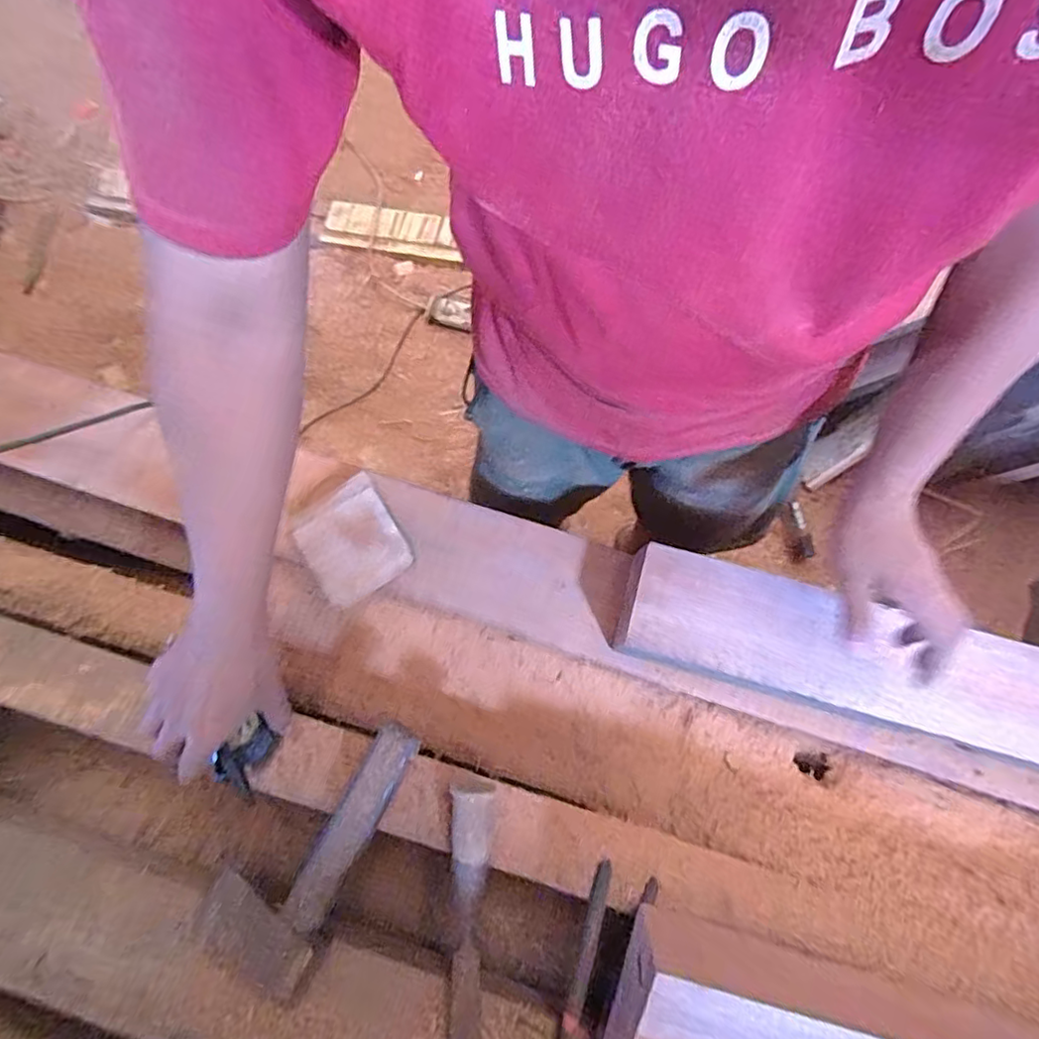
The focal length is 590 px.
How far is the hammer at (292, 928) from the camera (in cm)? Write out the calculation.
Opposite edges: (386, 727), (253, 987)
True span parallel to the image plane: about 26.3 cm
Span in pixels = sqrt((386 - 253)^2 + (987 - 727)^2) = 292 px
Distance from the camera = focal length * true span / span in pixels = 590 * 26.3 / 292 = 53.1 cm
